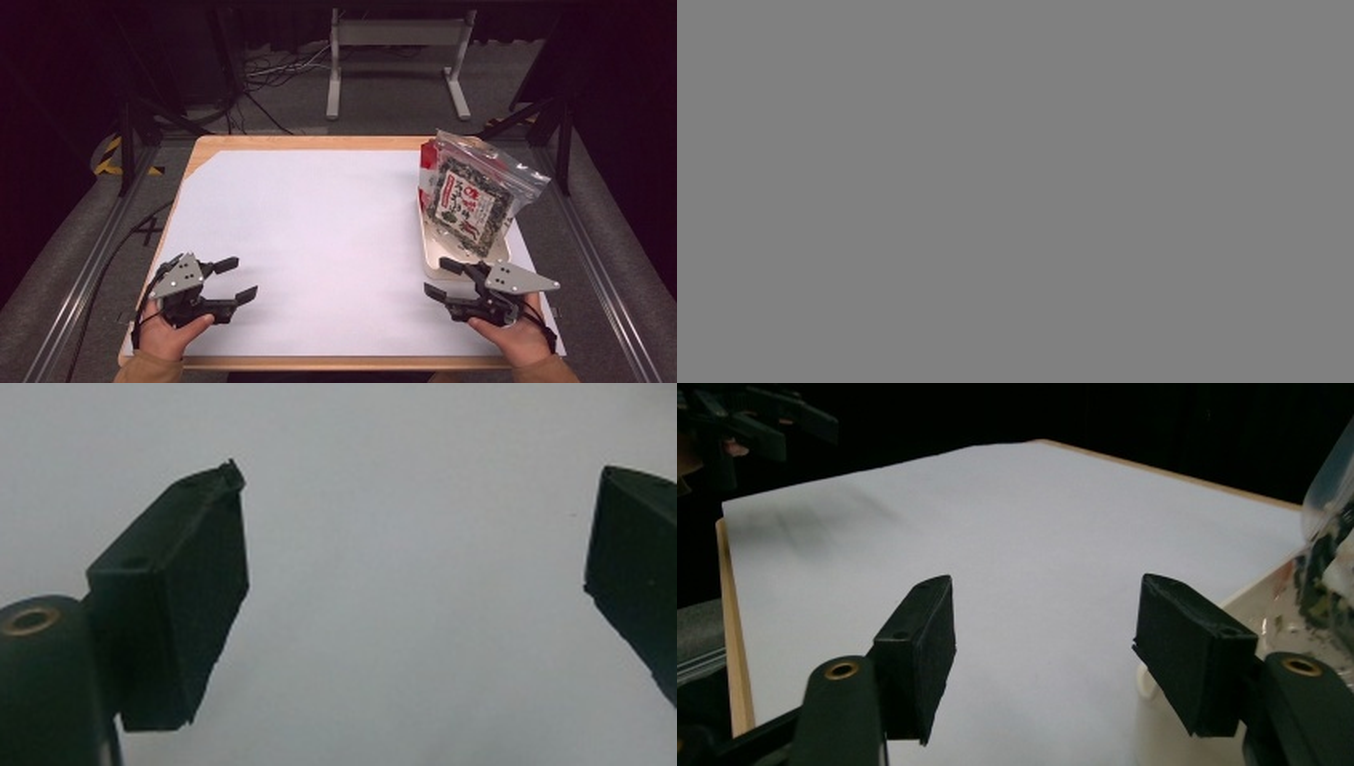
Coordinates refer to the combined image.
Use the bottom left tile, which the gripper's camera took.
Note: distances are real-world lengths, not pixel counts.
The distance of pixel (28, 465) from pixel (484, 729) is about 23.6 cm.
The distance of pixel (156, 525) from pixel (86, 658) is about 2.5 cm.
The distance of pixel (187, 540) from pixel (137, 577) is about 1.0 cm.
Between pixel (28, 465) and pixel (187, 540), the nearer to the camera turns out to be pixel (187, 540).
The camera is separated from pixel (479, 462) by 26.6 cm.
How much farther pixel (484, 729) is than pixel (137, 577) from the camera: 10.3 cm.
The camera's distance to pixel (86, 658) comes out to 6.9 cm.
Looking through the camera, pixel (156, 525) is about 8.6 cm away.
